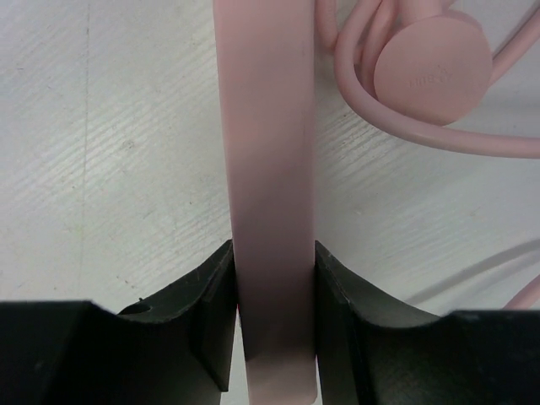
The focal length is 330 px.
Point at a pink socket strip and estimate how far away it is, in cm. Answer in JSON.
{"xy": [263, 35], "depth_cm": 9.6}
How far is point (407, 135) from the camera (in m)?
0.11
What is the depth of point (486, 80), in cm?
10.5
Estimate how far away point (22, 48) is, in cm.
13.9
